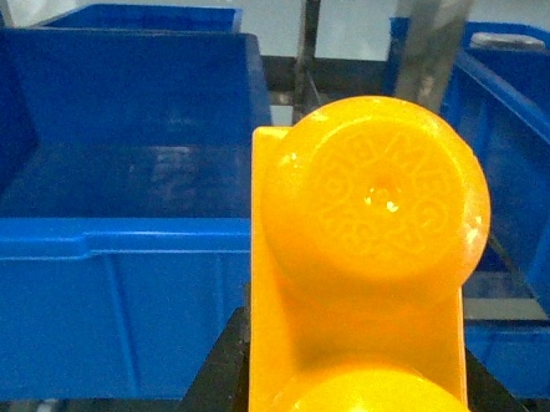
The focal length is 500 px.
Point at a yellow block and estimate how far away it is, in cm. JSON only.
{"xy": [372, 230], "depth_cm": 6.0}
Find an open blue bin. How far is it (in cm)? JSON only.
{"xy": [60, 239], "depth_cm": 27.6}
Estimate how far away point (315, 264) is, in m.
0.06
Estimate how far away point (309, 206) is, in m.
0.06
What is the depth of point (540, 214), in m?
0.49
